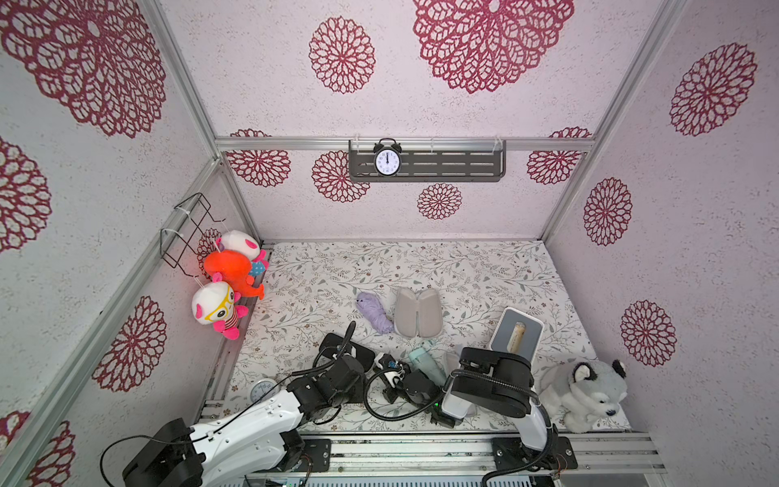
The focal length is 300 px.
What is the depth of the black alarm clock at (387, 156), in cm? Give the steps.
Edges: (387, 136), (387, 177)
Actual span ≈ 12.6 cm
Span in pixels = 177 − 136 = 41 px
Distance = focal length × actual span / span in pixels = 300 × 12.6 / 41 = 92.2 cm
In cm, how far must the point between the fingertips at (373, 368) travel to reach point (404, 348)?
11.8
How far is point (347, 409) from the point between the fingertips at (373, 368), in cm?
12.9
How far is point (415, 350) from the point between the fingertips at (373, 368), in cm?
14.0
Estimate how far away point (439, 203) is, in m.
1.158
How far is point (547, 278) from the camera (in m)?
1.126
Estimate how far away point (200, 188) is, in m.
0.864
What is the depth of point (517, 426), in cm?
60.5
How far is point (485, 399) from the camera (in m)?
0.524
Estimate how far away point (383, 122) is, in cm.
91.8
